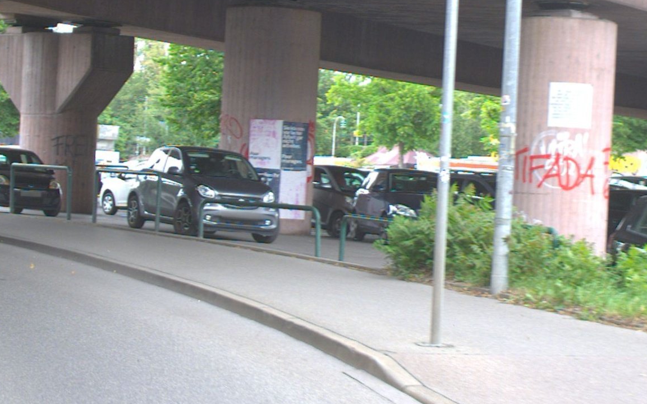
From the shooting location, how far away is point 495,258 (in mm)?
20220

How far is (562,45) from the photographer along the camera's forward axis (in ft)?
115

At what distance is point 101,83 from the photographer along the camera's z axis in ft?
158

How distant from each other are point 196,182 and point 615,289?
608 inches

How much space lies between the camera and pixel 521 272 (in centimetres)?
1951

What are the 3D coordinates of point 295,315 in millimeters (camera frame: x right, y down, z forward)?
(-235, 948, 16151)

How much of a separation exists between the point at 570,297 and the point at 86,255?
896 cm

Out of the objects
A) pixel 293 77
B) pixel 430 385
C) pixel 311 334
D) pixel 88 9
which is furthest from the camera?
pixel 88 9

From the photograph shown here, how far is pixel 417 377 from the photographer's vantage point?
1230cm

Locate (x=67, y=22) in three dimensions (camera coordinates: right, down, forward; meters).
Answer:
(-6.72, -4.69, 50.37)

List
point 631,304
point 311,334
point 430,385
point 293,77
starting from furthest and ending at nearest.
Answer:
point 293,77, point 631,304, point 311,334, point 430,385

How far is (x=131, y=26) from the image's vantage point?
48.6 metres

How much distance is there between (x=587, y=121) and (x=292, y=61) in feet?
23.7

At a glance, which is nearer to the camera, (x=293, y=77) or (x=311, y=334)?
(x=311, y=334)

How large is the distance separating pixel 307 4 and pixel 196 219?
29.5 ft

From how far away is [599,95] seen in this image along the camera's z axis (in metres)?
35.0

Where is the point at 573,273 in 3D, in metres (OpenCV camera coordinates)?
(2.54, 0.72, 19.64)

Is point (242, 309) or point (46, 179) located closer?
point (242, 309)

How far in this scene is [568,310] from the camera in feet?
58.4

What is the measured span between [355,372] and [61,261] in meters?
11.6

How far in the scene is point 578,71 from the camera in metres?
35.0

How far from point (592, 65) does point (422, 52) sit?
21506 mm

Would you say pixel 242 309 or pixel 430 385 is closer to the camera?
pixel 430 385
